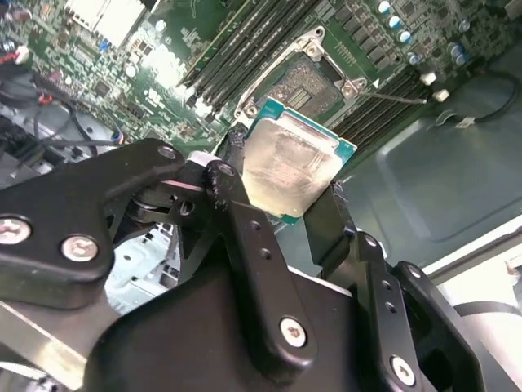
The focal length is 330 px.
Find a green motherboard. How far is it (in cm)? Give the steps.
Location: (169, 71)
Edges: (46, 76), (466, 76)
Span in pixels = 466 - 46 = 420 px
Real span ≈ 35.9 cm
Distance from the camera = focal length × real span / span in pixels = 330 × 35.9 / 420 = 28.2 cm
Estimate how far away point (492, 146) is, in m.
0.22
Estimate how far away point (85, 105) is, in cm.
29.1
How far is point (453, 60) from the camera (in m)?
0.26
